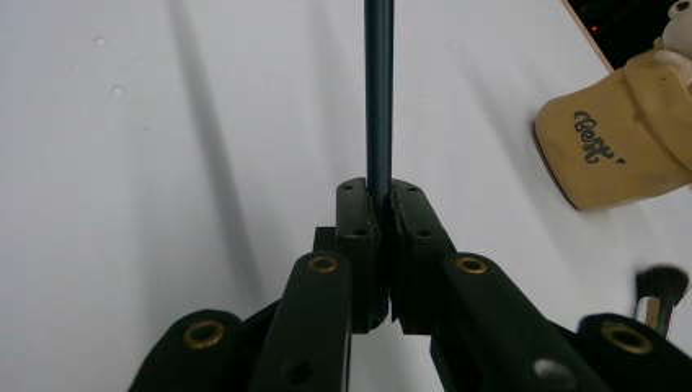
depth check: pixel (356, 111) vs pixel (133, 200), which is farther
=> pixel (356, 111)
Find the distance between pixel (472, 155) and pixel (356, 111). (in millimetres) Digits only.
=> 74
Estimate depth: pixel (133, 82). (in millimetres) Digits only.
=> 130
What's the depth of pixel (248, 33) in this frame in millimetres? Digits only.
=> 165
Report the depth value at pixel (513, 136). (in millimetres) Digits only.
=> 230
